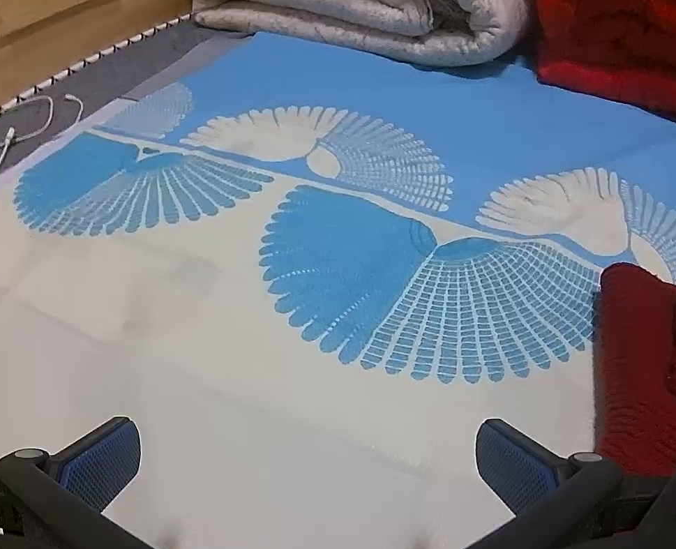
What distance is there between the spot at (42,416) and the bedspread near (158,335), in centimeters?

9.1

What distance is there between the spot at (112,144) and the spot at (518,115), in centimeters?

46.3

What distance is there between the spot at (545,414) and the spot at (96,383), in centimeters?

26.4

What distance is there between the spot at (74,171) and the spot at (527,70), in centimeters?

62.6

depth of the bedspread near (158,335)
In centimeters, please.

31.4

